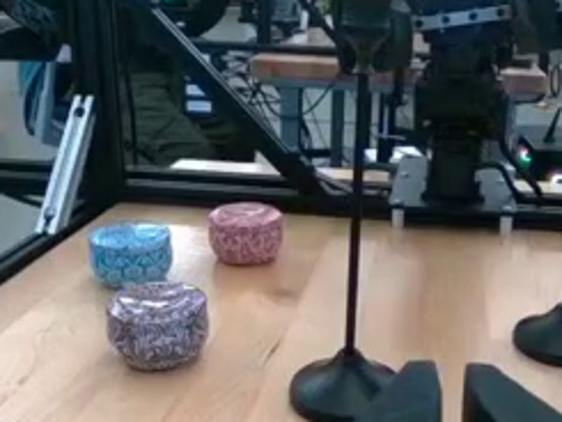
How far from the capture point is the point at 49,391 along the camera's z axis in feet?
1.493

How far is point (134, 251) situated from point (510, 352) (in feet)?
0.945

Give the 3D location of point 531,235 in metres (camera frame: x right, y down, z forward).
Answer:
(0.248, 0.023, 0.711)

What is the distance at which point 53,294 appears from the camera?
1.928 feet

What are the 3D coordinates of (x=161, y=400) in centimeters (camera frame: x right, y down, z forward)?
(-6.8, 11.1, 44.0)

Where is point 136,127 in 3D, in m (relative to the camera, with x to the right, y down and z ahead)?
(-0.152, -0.089, 0.843)

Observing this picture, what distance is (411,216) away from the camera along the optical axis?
2.416 feet

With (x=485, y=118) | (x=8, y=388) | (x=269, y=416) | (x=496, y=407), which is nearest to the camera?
(x=496, y=407)

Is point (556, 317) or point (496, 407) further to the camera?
point (556, 317)

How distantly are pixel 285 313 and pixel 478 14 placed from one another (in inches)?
10.56

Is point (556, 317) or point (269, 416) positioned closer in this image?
point (269, 416)

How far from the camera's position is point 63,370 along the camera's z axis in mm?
479

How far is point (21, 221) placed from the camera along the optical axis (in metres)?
0.819

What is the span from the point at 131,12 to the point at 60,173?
0.169 metres

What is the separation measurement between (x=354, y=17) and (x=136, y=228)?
304 millimetres

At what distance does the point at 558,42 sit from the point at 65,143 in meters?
0.482

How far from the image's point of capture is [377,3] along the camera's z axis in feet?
1.206

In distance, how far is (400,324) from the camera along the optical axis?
0.528 m

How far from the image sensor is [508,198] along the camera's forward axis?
737 mm

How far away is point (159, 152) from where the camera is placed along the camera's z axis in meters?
0.907

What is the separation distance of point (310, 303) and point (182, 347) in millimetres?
132

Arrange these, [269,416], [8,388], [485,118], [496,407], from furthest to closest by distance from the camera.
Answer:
[485,118] > [8,388] > [269,416] > [496,407]
